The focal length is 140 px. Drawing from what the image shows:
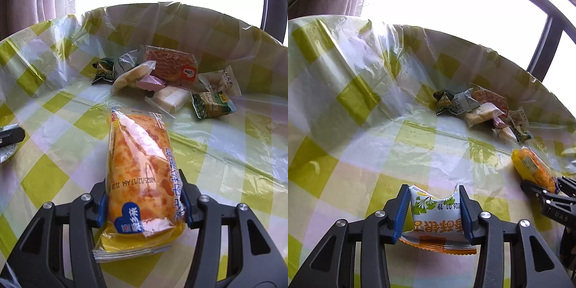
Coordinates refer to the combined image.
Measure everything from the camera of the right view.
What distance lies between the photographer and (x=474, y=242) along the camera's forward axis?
0.198ft

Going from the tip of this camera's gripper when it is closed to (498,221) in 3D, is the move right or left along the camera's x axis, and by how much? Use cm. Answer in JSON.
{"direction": "right", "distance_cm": 4.0}

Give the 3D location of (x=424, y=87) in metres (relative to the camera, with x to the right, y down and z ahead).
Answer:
(-0.016, -0.124, 0.279)

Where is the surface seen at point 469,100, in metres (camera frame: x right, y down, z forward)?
(0.078, -0.090, 0.266)

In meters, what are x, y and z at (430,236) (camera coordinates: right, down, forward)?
(-0.001, 0.065, 0.080)

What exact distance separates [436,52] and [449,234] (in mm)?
351

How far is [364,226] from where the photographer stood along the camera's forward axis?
0.195 ft

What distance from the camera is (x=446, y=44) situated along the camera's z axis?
0.900 feet

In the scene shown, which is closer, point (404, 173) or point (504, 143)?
point (404, 173)

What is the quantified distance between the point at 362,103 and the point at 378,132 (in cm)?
5.0

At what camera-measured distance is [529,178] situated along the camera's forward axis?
0.167 metres

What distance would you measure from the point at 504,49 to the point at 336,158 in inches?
23.99

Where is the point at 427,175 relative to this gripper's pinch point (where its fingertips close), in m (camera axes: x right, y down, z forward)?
(-0.006, -0.005, 0.031)

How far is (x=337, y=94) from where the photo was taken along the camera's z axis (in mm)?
130

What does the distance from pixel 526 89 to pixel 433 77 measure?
0.278 meters

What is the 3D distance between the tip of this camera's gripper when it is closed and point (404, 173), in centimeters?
4.1

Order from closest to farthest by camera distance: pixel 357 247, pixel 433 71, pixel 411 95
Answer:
pixel 357 247, pixel 411 95, pixel 433 71

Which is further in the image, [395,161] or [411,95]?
[411,95]

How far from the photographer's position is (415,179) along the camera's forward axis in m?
0.151

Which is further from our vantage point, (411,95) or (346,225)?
(411,95)

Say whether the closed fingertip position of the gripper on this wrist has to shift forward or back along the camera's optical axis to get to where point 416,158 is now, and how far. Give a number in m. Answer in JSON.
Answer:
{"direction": "forward", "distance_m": 0.046}

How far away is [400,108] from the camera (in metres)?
0.231

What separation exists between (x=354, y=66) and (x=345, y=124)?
8.2 cm

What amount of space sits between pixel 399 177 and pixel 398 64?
0.220m

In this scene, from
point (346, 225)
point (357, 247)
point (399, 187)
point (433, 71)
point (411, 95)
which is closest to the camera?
point (346, 225)

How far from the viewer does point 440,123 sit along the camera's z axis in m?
0.243

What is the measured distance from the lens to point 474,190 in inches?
6.25
